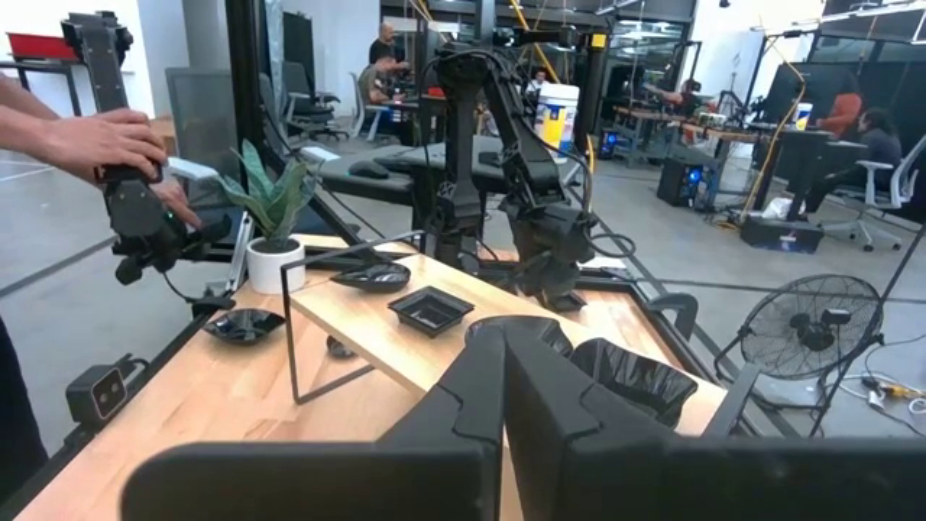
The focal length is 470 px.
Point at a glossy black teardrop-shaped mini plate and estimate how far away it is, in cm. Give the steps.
Location: (381, 277)
Edge pixels: (336, 282), (410, 275)
Size in the image = sqrt((410 - 336)**2 + (282 - 275)**2) = 74 px
Real size ~ 8.1 cm
Depth = focal length * real size / size in the image = 470 * 8.1 / 74 = 51.4 cm
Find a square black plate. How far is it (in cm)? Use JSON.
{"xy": [428, 310], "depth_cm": 45.6}
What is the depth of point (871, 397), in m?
2.11
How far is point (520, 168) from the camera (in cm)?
69.3
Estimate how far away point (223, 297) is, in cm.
74.9
